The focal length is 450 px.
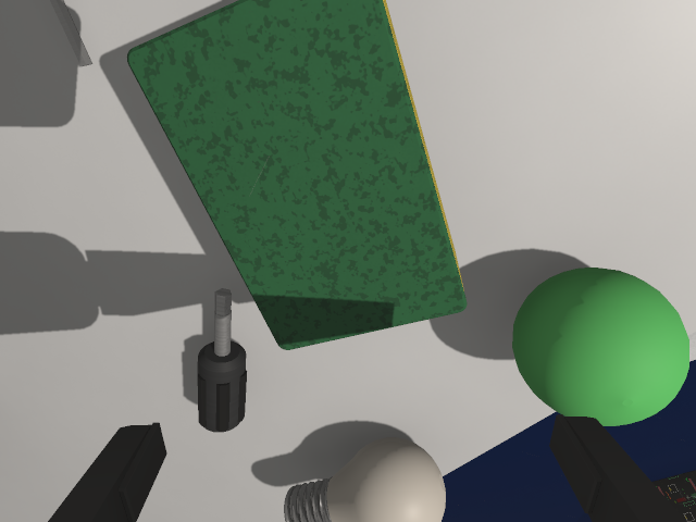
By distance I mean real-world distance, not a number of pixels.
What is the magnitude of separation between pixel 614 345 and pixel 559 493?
1717mm

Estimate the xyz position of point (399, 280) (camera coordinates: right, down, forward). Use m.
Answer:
(0.017, 0.006, 0.147)

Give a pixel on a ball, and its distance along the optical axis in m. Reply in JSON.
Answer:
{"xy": [600, 346], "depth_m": 0.139}

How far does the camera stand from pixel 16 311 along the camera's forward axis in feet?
0.739

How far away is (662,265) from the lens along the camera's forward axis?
177mm

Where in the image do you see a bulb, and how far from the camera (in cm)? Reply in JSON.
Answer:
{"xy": [374, 488], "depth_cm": 20.3}

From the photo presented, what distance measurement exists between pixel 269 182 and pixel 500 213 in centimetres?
9.2

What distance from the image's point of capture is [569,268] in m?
0.182

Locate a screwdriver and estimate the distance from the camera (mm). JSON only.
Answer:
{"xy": [222, 373], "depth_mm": 201}

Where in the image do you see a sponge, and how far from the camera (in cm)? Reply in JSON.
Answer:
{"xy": [308, 162], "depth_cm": 13.1}

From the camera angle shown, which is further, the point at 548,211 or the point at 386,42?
the point at 548,211

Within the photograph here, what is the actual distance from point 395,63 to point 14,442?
31.9cm

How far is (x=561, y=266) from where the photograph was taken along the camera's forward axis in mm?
182

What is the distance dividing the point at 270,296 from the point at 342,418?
0.112 meters

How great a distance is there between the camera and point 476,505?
160.7 cm

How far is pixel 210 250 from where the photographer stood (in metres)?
0.196

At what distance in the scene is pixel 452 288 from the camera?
0.146 m

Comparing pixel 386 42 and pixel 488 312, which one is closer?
pixel 386 42

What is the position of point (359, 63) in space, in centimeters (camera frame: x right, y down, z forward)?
(0.3, -5.2, 11.7)

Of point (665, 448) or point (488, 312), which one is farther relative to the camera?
point (665, 448)

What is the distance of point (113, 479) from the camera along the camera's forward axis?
83 mm
